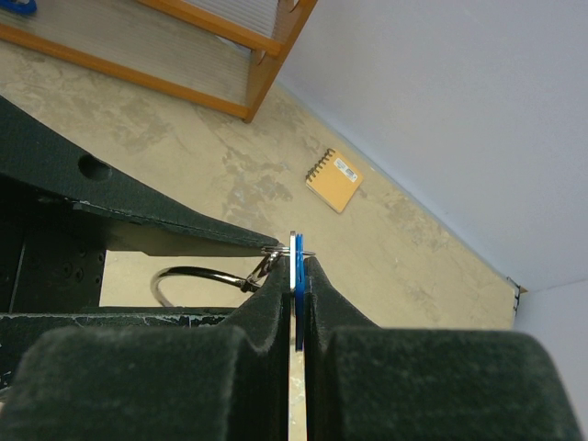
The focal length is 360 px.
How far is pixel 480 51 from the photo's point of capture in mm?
519

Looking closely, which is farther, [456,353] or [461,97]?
[461,97]

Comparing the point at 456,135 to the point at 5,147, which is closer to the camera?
the point at 5,147

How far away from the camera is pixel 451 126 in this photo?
0.615 meters

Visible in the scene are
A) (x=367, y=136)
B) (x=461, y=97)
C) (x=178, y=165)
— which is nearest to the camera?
(x=178, y=165)

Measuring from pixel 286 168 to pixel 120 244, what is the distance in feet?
1.574

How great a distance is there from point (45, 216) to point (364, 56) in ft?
1.953

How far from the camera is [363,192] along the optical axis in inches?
26.31

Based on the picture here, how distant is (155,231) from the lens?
0.409ft

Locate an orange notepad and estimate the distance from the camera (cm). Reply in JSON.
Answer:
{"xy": [335, 180], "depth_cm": 63.4}

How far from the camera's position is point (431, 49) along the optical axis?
1.797ft

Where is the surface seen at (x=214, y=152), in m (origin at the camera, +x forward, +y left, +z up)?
(0.555, 0.132, 0.111)

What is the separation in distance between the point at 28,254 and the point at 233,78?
58.0 cm

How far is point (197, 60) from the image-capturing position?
611 millimetres

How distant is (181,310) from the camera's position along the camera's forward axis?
120mm

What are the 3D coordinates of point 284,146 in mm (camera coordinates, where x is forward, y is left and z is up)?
(624, 27, 136)

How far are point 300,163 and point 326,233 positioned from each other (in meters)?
0.131

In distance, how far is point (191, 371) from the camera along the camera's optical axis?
32 mm
